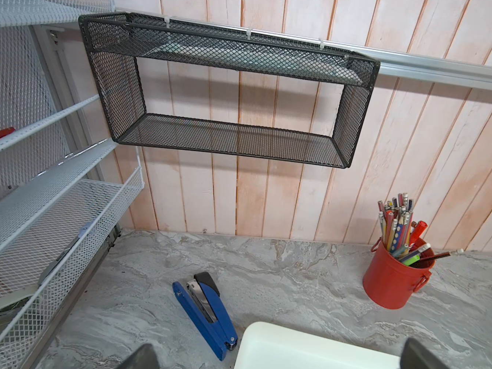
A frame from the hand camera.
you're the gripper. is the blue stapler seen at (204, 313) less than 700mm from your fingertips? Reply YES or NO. YES
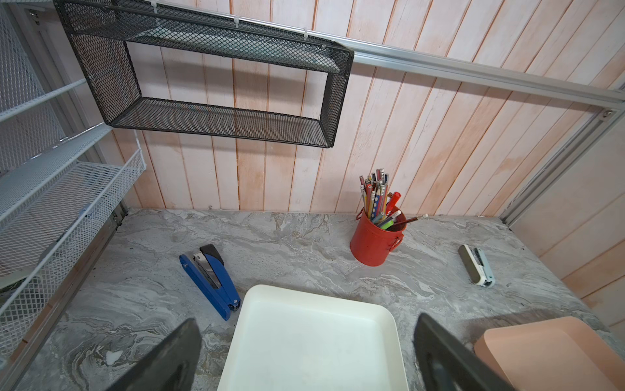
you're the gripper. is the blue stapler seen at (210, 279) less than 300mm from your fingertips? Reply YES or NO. NO
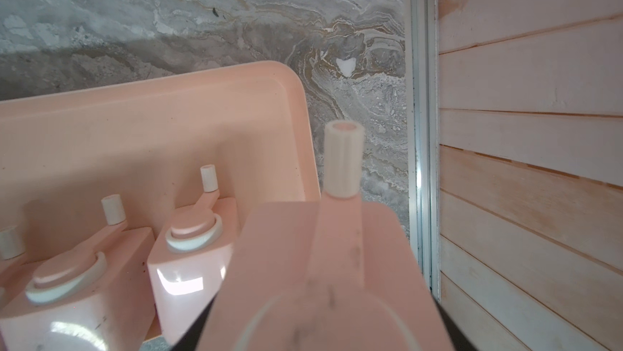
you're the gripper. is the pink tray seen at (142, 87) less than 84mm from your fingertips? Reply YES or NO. NO
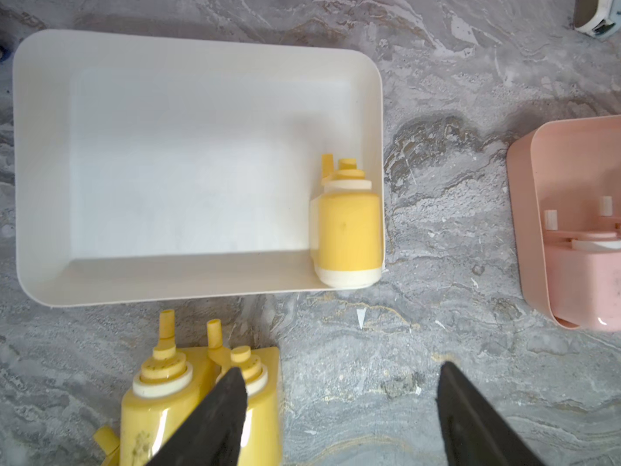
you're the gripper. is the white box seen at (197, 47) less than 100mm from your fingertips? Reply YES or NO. NO
